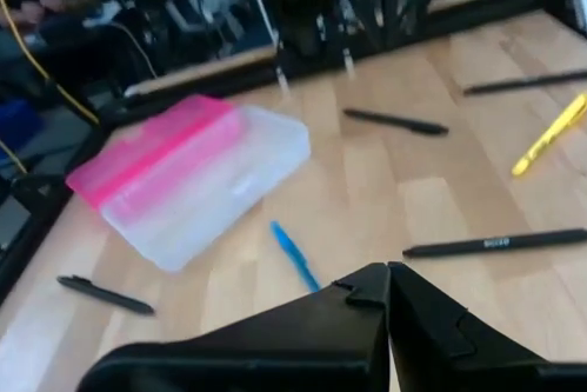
Q: in the tool frame, how should the end effector translate to align with the yellow marker @ x=575, y=110?
A. 223 mm to the right, 26 mm down
B. 223 mm to the left, 26 mm down
C. 223 mm to the right, 26 mm up
D. 223 mm to the left, 26 mm up
-> C
how far the blue pen @ x=291, y=248 from gripper fingers
A. 532 mm
B. 111 mm
C. 243 mm
-> C
Does the black pen @ x=567, y=236 lie closer than 340 mm to the tips of the claw?
A. No
B. Yes
-> B
After a 500 mm push forward along its pointing axis, is the end effector still shy of the yellow marker @ x=575, y=110?
A. Yes
B. No
-> B
